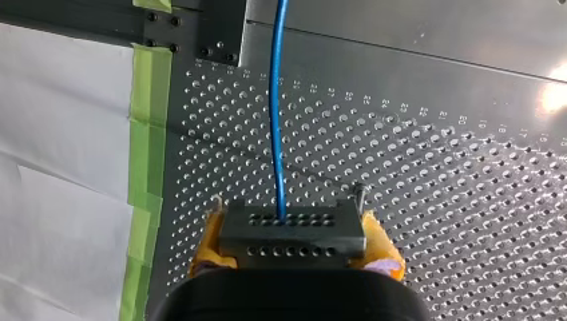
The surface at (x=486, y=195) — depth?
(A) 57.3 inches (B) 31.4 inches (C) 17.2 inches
(C)
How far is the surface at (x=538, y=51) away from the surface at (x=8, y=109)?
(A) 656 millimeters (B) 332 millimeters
(A)
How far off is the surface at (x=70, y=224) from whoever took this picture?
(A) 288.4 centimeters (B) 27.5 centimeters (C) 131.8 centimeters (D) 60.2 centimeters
(D)
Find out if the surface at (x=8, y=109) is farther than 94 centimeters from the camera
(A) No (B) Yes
(A)
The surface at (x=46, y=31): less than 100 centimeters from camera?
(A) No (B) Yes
(B)
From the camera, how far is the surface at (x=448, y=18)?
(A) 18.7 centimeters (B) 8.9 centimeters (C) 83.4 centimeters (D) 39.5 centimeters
(D)
